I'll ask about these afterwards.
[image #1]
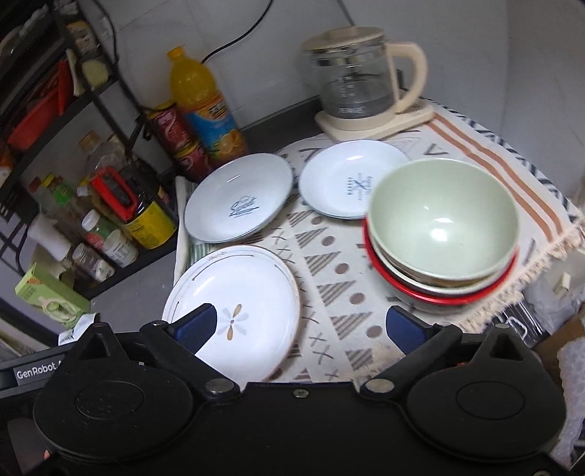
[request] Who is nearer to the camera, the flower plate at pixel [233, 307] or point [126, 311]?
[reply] The flower plate at pixel [233, 307].
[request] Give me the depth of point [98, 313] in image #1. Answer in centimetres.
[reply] Around 42.3 centimetres.
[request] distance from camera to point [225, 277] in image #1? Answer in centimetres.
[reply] Around 35.9 centimetres.
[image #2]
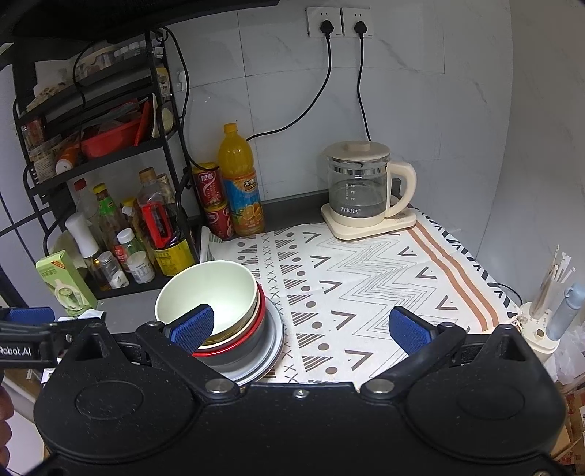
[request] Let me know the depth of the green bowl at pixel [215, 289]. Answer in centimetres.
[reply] Around 41.1 centimetres.
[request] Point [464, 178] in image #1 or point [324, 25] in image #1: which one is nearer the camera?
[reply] Point [464, 178] in image #1.
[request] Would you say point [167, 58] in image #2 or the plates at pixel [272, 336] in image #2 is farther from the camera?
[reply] Point [167, 58] in image #2.
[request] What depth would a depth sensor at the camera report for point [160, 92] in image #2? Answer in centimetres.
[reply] Around 39.8 centimetres.
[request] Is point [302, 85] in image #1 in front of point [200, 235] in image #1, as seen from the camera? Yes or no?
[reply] No.
